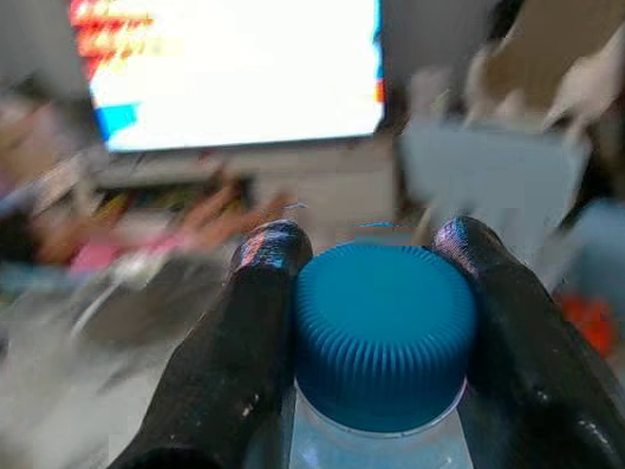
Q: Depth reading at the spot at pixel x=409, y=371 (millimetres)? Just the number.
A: 66
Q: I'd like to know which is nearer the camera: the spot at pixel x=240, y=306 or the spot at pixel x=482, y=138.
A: spot at pixel x=240, y=306
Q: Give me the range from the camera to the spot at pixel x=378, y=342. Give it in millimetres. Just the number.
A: 67
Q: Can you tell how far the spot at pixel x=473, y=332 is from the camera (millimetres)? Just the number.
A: 72
